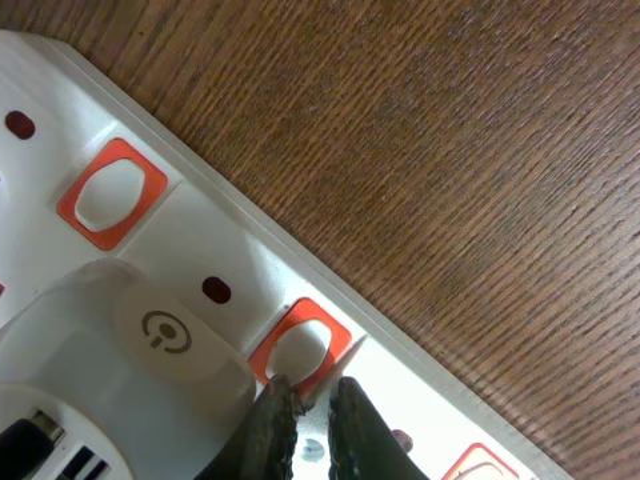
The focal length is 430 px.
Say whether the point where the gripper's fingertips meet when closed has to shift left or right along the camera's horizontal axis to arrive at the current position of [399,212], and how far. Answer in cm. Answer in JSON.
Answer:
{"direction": "right", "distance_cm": 2.2}

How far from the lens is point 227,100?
0.111 m

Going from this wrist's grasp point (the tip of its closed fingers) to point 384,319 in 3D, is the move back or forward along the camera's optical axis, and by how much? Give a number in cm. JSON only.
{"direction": "forward", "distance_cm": 2.0}

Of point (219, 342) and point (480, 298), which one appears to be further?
point (480, 298)

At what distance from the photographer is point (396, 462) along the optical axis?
0.059 m

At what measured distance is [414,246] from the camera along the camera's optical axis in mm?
114

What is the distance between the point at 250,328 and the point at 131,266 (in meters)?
0.029

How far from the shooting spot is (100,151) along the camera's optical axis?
9.3 centimetres

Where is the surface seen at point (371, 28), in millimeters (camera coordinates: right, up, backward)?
(12, 50, -102)

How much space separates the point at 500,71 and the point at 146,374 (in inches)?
3.84

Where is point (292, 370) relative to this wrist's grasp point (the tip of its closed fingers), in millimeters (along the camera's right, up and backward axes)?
(-5, 5, -5)

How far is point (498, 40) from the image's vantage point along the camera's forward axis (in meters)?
0.098

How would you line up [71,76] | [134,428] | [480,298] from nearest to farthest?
[134,428]
[71,76]
[480,298]

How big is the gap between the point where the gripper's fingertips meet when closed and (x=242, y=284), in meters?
0.030

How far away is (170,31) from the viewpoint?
0.356ft

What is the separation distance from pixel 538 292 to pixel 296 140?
2.91 inches

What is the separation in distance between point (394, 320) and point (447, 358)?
0.060 feet

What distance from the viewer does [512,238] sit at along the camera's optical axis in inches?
4.32

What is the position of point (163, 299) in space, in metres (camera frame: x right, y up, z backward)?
(-0.030, -0.011, -0.082)

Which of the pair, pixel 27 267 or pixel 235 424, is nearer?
pixel 235 424

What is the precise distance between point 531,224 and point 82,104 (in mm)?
109

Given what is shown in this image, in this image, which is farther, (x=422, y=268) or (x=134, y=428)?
(x=422, y=268)

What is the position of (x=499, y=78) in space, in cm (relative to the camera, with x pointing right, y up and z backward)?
(4.2, 3.8, -10.0)

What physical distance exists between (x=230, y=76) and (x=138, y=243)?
0.158 feet

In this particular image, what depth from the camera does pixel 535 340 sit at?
0.116 metres

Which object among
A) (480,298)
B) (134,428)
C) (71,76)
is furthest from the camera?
(480,298)

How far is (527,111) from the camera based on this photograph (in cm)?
10.1
